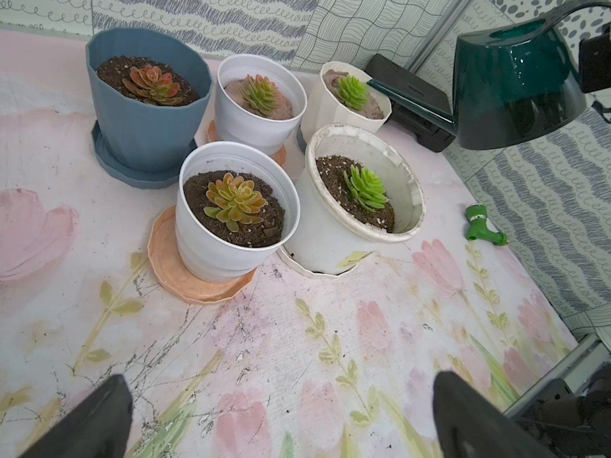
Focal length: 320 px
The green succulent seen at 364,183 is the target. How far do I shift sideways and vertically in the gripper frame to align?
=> Right 10.5 centimeters, down 6.3 centimeters.
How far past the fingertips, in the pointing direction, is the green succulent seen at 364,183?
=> Approx. 31.2 centimeters.
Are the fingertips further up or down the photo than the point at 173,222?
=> Down.
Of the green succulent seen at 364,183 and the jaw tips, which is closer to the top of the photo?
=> The green succulent seen at 364,183.
